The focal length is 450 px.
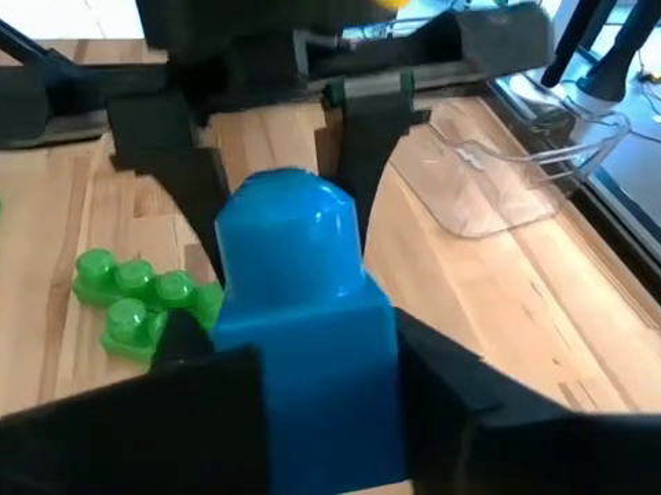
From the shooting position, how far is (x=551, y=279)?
1.353ft

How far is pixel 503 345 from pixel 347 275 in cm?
31.3

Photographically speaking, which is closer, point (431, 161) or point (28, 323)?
point (28, 323)

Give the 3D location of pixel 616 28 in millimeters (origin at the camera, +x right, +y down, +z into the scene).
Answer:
(1763, -1357, 2791)

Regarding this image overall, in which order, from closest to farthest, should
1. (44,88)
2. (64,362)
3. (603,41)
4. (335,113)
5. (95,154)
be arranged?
(44,88) → (335,113) → (64,362) → (95,154) → (603,41)

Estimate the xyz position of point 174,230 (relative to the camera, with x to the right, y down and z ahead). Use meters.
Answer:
(-0.140, -0.015, 0.398)

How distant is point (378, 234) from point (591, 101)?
2.623m

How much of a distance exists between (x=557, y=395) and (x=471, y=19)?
29.8 cm

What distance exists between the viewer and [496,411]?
6.3 centimetres

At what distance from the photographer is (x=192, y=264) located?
37.4 cm

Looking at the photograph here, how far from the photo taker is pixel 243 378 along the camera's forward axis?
2.46 inches

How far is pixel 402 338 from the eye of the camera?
0.280ft

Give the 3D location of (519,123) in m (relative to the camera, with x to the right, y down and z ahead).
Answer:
(0.235, -0.155, 0.562)

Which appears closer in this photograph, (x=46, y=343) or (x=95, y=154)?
(x=46, y=343)

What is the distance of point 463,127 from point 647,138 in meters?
2.306

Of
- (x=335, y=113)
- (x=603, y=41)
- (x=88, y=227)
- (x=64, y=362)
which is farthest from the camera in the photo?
(x=603, y=41)

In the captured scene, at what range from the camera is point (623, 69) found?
96.29 inches

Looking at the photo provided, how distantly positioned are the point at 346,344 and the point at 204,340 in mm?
27

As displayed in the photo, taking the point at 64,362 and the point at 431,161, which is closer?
the point at 64,362

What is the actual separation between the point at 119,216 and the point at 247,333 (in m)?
0.370

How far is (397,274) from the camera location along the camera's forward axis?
1.294 ft

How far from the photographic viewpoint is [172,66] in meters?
0.134

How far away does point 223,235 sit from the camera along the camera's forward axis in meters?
0.084
